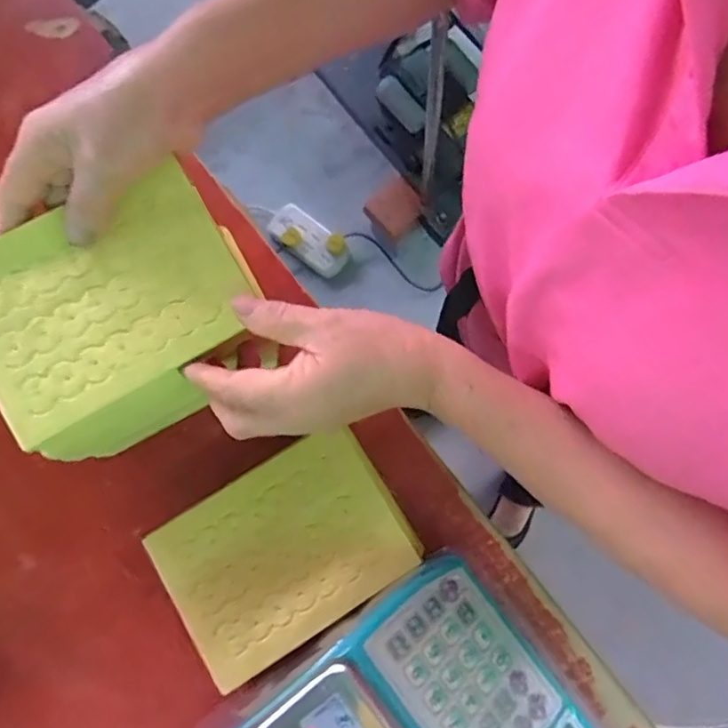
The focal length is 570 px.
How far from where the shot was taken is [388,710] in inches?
13.13

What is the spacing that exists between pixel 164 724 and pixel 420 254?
1136 mm

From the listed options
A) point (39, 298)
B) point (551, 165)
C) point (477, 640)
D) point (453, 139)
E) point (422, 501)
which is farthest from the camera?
point (453, 139)

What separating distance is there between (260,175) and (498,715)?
124.4cm

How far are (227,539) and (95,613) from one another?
0.12 metres

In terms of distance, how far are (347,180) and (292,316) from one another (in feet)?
3.84

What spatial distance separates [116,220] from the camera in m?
0.34

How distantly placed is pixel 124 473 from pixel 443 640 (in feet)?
0.86

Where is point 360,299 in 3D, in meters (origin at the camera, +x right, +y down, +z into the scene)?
(-0.008, -0.157, 1.356)

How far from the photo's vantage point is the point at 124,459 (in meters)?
0.44

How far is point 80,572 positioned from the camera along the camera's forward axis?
0.44 meters

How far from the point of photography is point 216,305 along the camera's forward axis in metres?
0.35

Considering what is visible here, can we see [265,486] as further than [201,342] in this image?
Yes

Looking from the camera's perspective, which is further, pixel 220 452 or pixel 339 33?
pixel 220 452

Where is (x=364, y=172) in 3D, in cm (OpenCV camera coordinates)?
(0.0, -48.5, 141.8)

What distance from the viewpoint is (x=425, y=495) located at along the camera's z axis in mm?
434

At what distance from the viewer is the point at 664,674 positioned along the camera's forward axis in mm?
1229

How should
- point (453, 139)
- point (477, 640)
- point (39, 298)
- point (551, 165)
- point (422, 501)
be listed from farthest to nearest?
point (453, 139) > point (422, 501) > point (477, 640) > point (39, 298) > point (551, 165)

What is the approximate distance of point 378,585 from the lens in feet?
1.30

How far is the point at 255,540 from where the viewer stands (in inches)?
15.89

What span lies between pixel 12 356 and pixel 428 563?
0.29 m

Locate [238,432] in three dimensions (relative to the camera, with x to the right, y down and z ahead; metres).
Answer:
(-0.075, 0.041, 0.344)
